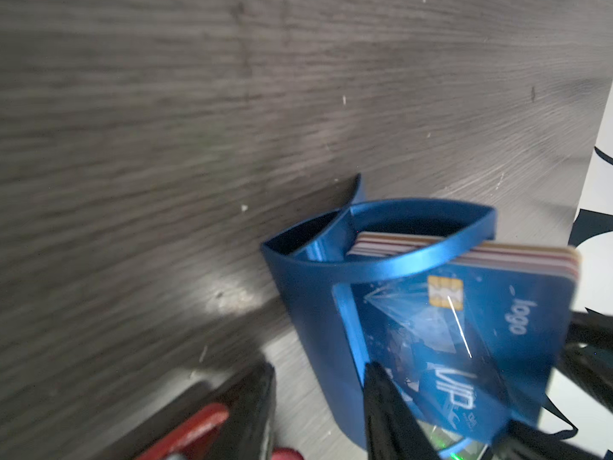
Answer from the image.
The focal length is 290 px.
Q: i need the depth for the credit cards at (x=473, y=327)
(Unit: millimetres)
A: 79 mm.
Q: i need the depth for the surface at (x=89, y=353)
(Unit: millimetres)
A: 64 mm.
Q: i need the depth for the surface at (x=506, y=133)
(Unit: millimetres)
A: 176 mm.
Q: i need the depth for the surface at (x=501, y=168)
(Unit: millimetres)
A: 186 mm.
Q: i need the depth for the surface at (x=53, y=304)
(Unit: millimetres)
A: 58 mm.
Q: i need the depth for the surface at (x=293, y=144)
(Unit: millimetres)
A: 81 mm.
